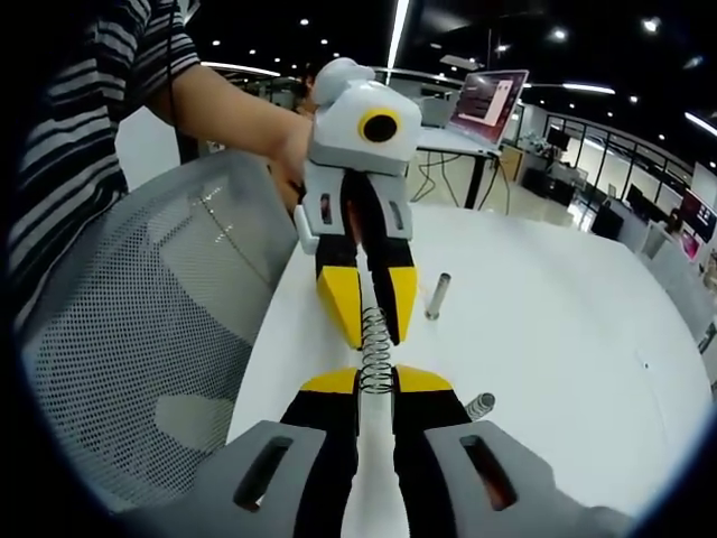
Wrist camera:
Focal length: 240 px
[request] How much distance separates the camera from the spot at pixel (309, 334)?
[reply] approximately 23.1 cm
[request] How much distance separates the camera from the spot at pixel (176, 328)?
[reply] approximately 16.3 cm
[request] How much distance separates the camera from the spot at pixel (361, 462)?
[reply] approximately 13.4 cm
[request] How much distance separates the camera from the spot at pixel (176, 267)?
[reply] approximately 17.8 cm
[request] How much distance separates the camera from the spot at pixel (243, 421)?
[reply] approximately 14.8 cm
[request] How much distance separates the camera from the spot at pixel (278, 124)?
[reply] approximately 20.6 cm
